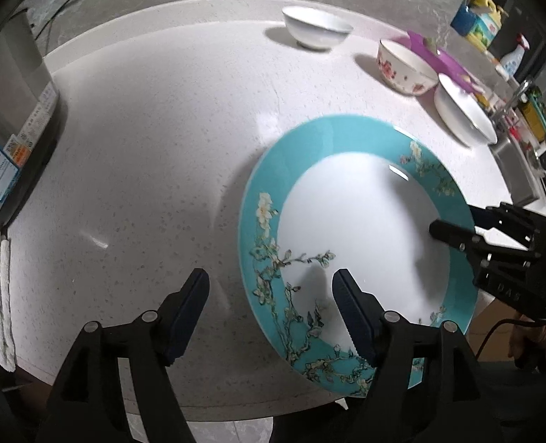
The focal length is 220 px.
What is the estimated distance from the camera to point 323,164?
7.67 inches

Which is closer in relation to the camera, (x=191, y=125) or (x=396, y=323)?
(x=396, y=323)

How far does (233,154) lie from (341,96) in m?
0.18

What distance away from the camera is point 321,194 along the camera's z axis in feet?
0.61

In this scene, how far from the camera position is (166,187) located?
7.29 inches

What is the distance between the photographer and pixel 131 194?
17.7cm

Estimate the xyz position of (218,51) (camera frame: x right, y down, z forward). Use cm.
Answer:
(-8.6, -27.4, 27.2)

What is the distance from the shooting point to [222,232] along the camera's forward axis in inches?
7.00

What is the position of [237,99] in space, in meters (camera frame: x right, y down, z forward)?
(-0.041, -0.145, 0.233)

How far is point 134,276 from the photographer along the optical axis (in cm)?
15.1

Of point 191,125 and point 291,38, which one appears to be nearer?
point 191,125

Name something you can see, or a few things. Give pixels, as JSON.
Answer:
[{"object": "sink", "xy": [517, 166]}]

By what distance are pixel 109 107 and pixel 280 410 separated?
1.268ft

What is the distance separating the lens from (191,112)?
219 mm

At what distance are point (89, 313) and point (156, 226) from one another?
0.10 metres

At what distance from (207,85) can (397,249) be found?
28.6 cm

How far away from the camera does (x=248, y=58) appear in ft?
0.89

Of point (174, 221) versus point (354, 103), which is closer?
point (174, 221)
